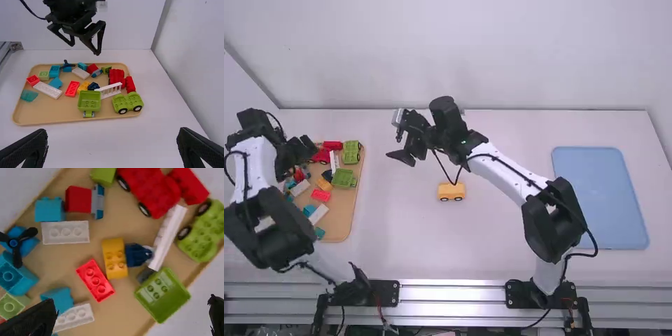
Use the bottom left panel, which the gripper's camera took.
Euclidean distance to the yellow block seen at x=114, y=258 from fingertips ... 5.8 inches
